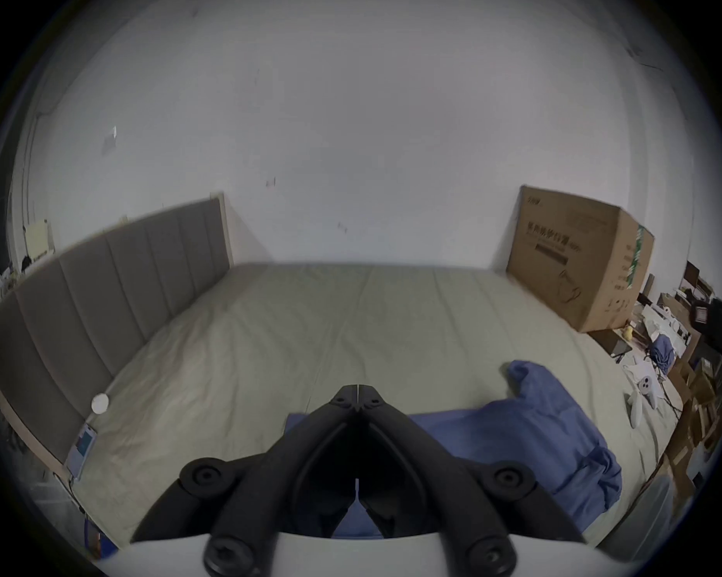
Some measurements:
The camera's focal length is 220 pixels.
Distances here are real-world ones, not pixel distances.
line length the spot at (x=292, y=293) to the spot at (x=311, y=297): 3.0 inches
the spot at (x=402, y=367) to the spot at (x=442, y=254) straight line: 30.0 inches
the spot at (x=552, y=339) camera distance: 20.9 inches
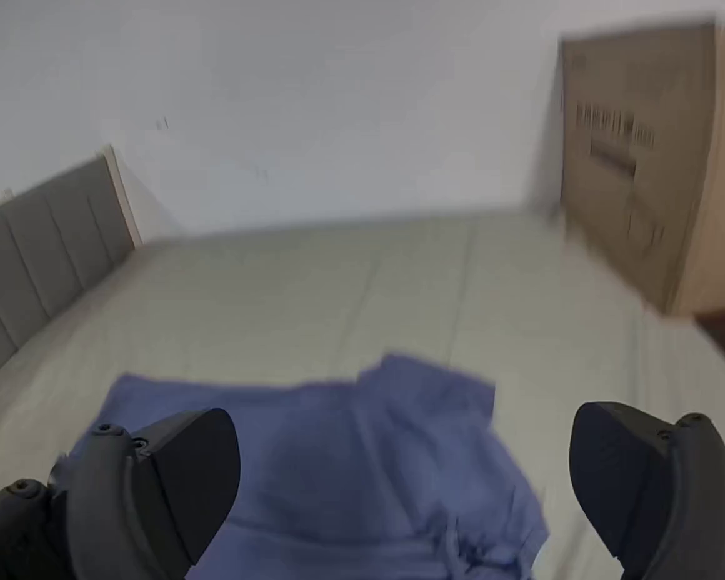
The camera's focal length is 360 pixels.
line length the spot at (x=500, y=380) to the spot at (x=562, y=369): 3.8 inches
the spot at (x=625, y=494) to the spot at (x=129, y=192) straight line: 59.4 inches
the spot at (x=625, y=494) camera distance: 2.3 inches
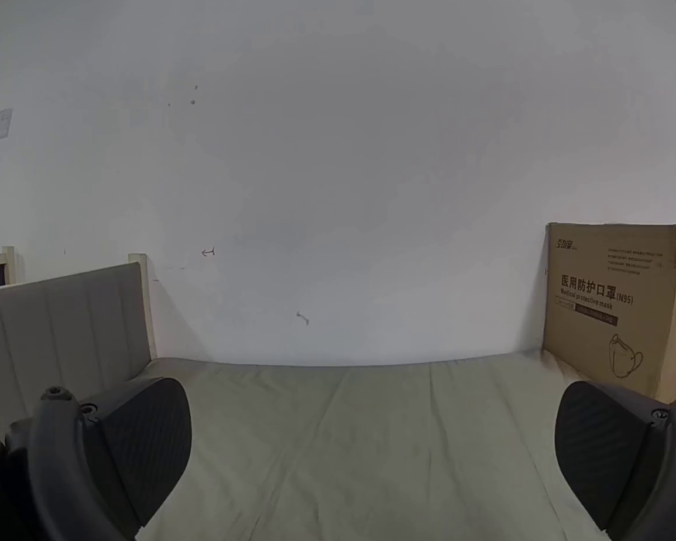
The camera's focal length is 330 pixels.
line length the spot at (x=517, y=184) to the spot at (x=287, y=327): 38.8 inches
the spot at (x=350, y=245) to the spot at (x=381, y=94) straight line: 21.4 inches
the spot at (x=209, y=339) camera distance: 46.4 inches
